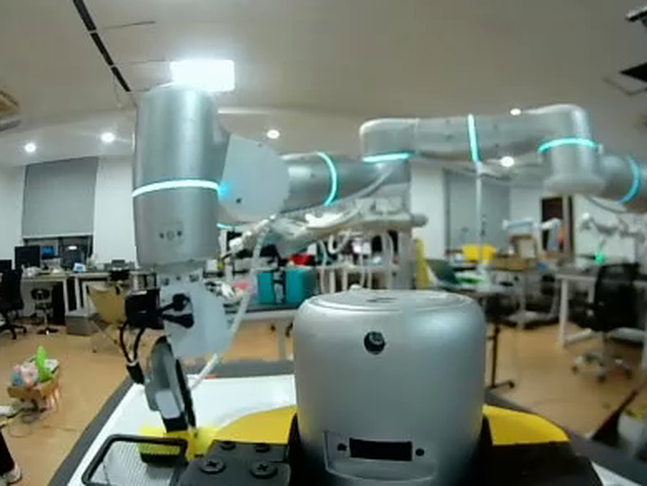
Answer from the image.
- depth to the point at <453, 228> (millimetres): 4768
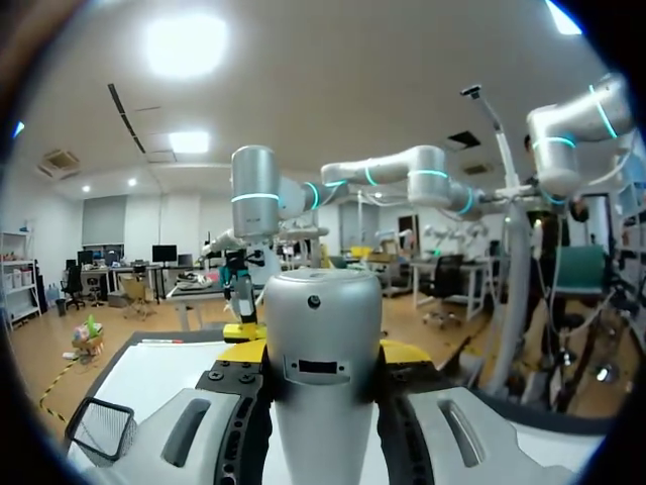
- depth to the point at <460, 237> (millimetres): 2890
